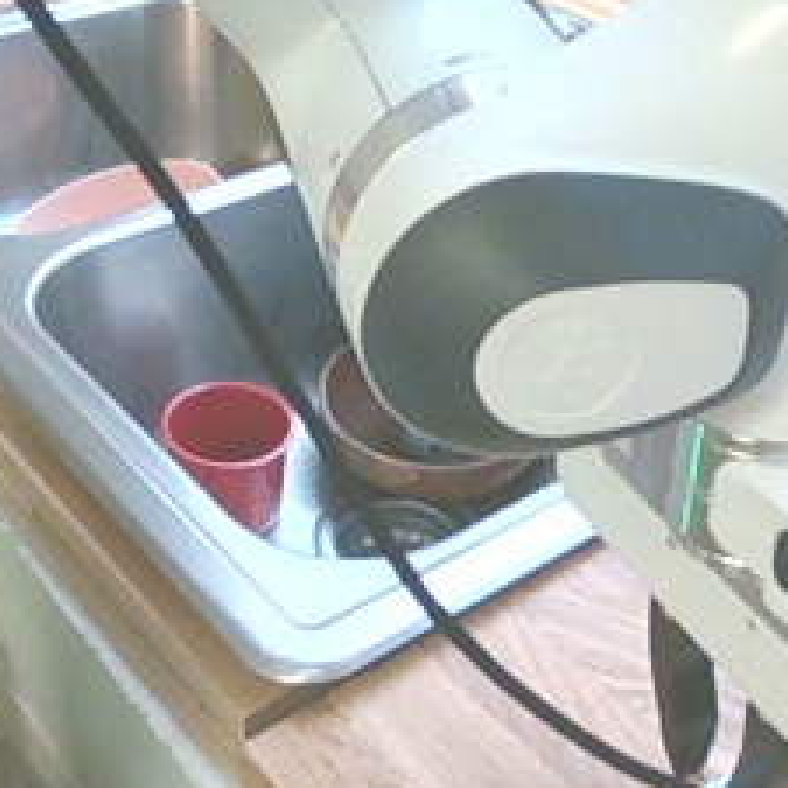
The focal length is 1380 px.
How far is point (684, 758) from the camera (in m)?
0.559
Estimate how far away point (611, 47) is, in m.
0.339
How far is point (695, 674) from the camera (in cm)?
53.0
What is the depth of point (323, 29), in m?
0.409
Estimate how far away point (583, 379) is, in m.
0.341
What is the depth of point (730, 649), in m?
0.467
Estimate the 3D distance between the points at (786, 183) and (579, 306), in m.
0.061
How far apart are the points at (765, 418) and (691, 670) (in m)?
0.174
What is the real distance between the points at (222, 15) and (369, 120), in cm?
6.6
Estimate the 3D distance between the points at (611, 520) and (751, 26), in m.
0.239
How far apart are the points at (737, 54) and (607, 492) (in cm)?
22.5
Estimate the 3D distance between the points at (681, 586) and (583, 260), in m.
0.203
